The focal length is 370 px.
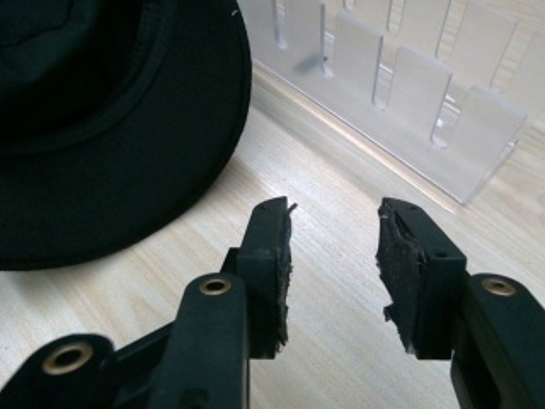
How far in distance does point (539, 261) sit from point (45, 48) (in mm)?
246

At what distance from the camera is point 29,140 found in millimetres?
166

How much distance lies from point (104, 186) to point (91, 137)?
23 mm

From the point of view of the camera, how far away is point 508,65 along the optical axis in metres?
0.19

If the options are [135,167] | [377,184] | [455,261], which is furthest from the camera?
[377,184]

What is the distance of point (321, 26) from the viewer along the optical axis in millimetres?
196

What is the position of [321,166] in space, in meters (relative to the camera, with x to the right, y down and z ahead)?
(0.028, -0.022, 0.213)

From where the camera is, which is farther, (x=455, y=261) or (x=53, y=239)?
(x=53, y=239)

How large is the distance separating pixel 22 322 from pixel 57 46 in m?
0.12

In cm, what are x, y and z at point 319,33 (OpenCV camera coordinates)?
(2.6, -9.4, 20.0)

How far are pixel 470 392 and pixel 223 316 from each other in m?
0.05

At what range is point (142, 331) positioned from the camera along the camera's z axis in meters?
0.17

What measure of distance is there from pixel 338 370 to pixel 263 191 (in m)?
0.10

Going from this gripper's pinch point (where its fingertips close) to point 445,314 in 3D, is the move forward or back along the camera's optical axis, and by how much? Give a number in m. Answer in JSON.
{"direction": "back", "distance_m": 0.038}

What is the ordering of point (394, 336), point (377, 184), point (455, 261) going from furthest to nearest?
point (377, 184) → point (394, 336) → point (455, 261)

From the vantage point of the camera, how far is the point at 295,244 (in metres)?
0.18

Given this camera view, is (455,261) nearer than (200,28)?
Yes

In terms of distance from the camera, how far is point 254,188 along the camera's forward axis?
205 millimetres

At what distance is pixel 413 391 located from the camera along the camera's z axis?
14.7 centimetres

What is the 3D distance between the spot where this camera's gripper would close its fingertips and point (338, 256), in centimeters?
7.4

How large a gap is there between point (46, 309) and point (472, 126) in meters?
0.21

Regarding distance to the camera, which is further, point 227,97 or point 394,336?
point 227,97

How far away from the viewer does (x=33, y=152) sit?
16.6cm

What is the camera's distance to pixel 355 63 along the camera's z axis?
0.635 ft

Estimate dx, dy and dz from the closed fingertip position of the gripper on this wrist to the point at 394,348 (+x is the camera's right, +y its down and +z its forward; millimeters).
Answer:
(35, 56, 46)

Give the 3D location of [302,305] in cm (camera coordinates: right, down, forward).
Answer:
(1.4, 4.6, 16.9)

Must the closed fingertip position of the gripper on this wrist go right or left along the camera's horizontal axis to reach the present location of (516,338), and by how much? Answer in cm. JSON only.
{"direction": "right", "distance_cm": 2.0}
